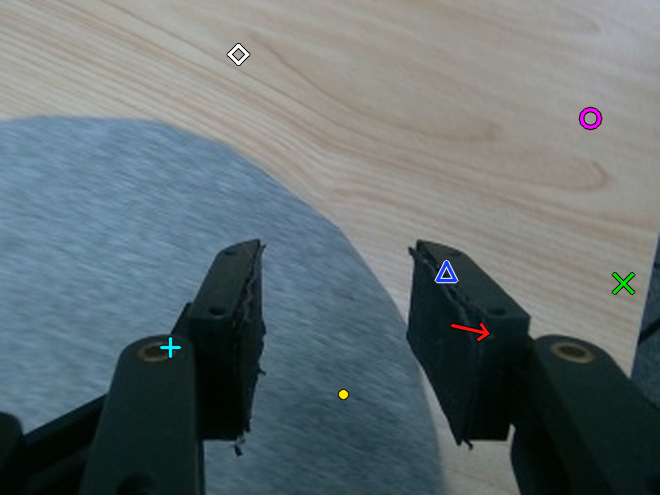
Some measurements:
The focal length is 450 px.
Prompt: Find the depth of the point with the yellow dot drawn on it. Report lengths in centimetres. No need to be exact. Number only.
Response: 13

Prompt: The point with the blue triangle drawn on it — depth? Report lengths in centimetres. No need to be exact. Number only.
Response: 9

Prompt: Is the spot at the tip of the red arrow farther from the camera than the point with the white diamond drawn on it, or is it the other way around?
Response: point with the white diamond drawn on it

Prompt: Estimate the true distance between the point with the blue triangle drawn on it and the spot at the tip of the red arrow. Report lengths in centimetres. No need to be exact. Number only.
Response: 2

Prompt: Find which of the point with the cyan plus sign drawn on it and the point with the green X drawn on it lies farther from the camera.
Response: point with the green X drawn on it

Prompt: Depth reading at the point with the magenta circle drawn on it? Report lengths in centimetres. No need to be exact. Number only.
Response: 18

